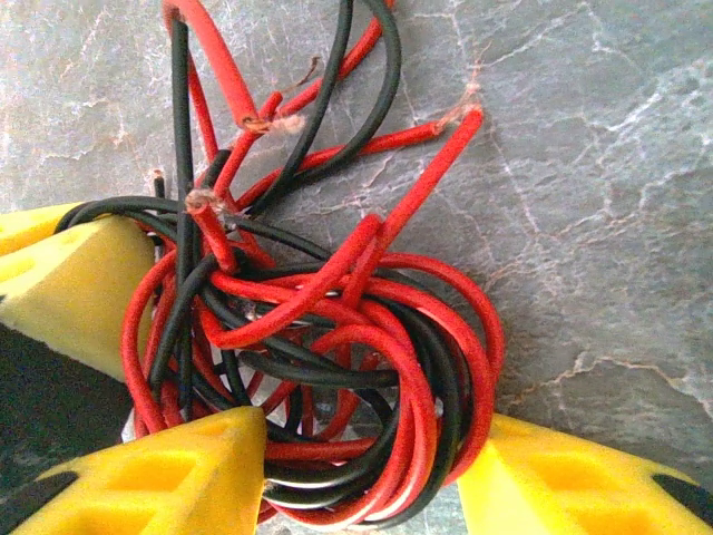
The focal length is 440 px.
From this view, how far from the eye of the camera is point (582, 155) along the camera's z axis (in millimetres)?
76

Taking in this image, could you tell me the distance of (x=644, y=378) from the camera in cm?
7.3

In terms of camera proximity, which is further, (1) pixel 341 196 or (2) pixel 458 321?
(1) pixel 341 196

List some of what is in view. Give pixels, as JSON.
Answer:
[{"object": "coiled cables", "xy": [334, 333]}]

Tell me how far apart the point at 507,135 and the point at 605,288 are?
0.03 metres

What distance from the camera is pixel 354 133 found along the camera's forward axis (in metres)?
0.11

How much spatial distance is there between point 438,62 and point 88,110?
0.18 m

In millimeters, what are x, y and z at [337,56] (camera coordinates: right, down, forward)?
(-6, -50, 104)

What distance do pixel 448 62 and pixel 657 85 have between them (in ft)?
0.13

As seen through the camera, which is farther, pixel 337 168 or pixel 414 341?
pixel 337 168

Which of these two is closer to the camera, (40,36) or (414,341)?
(414,341)

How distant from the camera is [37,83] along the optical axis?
234 millimetres

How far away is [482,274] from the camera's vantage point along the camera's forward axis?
8.9cm

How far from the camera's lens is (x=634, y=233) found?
2.84 inches

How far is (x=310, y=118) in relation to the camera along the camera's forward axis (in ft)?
0.36

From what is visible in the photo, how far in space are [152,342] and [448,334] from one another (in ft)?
0.21

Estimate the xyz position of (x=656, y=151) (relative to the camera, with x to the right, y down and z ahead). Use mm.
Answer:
(48, -18, 70)

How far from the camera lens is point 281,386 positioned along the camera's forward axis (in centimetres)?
9.9
